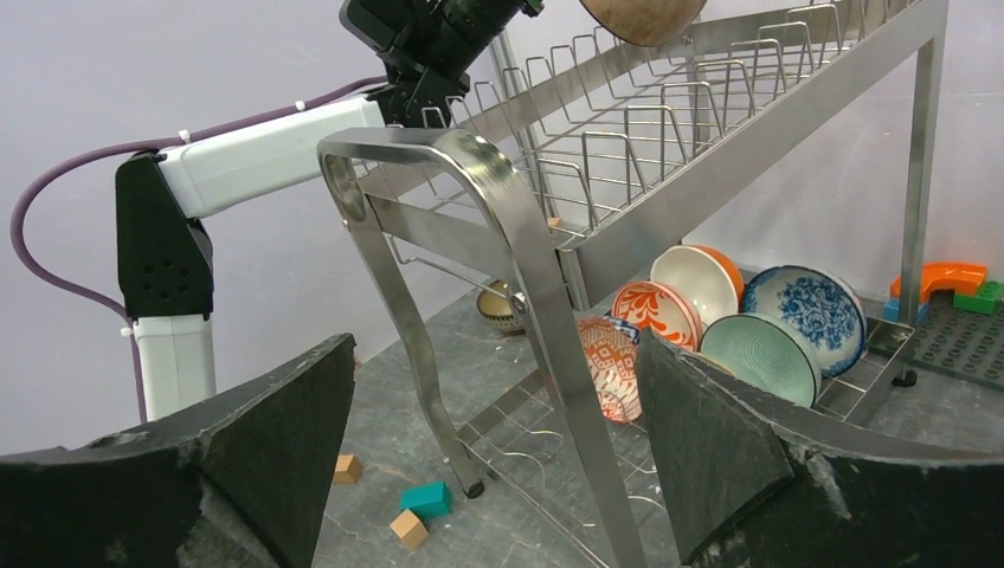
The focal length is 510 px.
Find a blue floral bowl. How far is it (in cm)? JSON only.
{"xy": [792, 292], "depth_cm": 53.4}
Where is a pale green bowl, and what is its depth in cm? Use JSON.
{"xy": [751, 342], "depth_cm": 47.2}
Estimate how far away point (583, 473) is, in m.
0.25
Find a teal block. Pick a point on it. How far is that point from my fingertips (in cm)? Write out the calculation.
Where the fingertips would meet: pixel (493, 343), depth: about 15.0 cm
Teal block: pixel (426, 499), depth: about 54.9 cm
Forward = object depth - fingertip depth = 54.9 - 15.0 = 39.9 cm
Right of the fingertips: about -7.7 cm
Down from the fingertips: about 21.4 cm
Straight-line distance = sqrt(forward^2 + right^2 + down^2) = sqrt(39.9^2 + (-7.7)^2 + 21.4^2) = 45.9 cm
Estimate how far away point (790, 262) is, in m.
0.72
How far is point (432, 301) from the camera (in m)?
0.97
